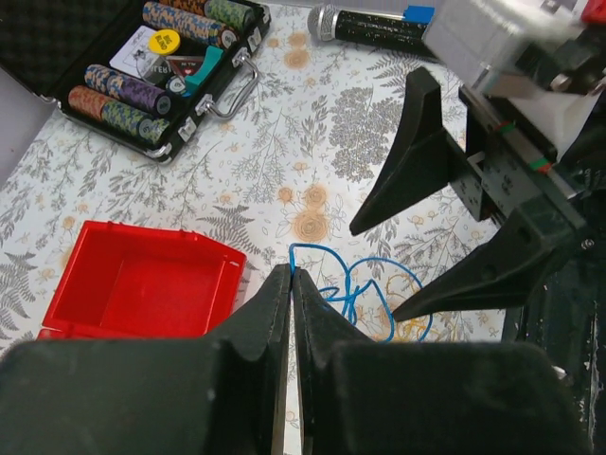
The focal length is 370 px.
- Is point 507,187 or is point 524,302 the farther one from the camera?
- Point 524,302.
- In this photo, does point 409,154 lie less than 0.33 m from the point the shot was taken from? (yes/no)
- Yes.
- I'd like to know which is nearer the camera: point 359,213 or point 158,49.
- Point 359,213.
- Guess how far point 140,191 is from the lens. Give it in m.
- 0.515 m.
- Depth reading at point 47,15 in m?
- 0.517 m.
